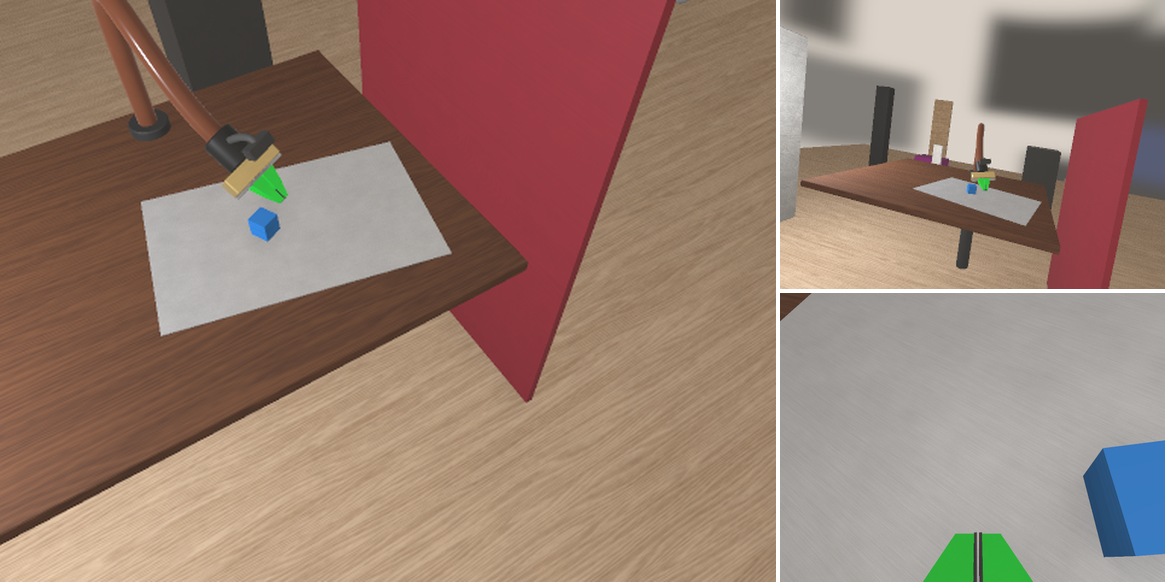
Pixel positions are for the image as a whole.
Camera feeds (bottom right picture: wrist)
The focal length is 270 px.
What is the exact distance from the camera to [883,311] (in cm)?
22.7

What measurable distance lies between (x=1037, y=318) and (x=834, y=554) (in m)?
0.201

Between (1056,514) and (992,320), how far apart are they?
0.475 feet

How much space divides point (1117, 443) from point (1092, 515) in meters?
0.043

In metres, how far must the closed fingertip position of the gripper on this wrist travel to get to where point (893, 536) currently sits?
0.052

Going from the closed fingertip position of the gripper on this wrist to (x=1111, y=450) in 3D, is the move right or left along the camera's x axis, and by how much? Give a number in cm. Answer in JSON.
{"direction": "right", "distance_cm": 5.3}

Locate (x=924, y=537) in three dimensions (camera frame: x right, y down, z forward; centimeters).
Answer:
(-2.6, 5.4, 14.4)

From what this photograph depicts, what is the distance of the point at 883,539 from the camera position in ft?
0.482

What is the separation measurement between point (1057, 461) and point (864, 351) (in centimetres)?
16.8

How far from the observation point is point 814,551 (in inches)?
5.93

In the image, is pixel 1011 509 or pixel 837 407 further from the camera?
pixel 837 407

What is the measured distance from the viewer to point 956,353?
194 millimetres

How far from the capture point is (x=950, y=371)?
18.8 centimetres

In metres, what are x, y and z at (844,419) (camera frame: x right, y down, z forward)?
(-0.090, -0.013, 0.186)

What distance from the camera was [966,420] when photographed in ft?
0.555

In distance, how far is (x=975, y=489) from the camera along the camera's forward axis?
150 mm

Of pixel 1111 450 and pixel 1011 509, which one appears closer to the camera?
pixel 1111 450

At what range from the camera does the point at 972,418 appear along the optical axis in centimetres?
16.9

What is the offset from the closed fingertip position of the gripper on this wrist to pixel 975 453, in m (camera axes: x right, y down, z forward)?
(-0.001, -0.040, 0.036)

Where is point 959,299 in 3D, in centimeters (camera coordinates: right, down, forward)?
(-1.1, -11.2, 21.7)

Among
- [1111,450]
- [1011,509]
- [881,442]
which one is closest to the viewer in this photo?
[1111,450]

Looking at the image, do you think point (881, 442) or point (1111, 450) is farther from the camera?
point (881, 442)

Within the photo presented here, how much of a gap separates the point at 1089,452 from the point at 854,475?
0.460ft

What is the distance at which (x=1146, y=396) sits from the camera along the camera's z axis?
0.509 feet

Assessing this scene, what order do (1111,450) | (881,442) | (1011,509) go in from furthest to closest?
(881,442) → (1011,509) → (1111,450)

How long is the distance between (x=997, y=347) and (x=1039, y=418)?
0.064m

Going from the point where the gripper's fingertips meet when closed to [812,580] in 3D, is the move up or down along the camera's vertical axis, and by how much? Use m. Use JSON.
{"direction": "down", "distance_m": 0.028}
